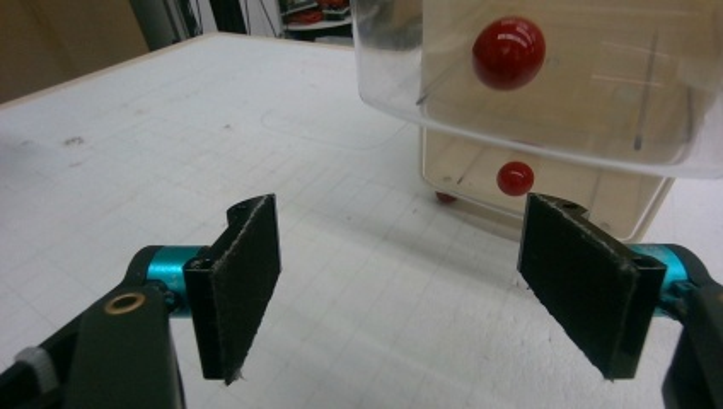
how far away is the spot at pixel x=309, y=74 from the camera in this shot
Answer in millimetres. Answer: I'd estimate 469 millimetres.
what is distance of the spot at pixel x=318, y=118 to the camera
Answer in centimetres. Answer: Close to 37.0 centimetres.
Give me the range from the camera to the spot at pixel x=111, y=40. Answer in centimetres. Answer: Looks like 136.2 centimetres.
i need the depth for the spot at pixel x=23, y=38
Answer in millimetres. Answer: The spot at pixel x=23, y=38 sits about 1160 millimetres away.
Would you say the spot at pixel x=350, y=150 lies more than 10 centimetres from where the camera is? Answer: Yep
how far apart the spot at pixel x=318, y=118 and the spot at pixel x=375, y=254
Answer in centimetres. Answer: Looks like 19.5 centimetres.
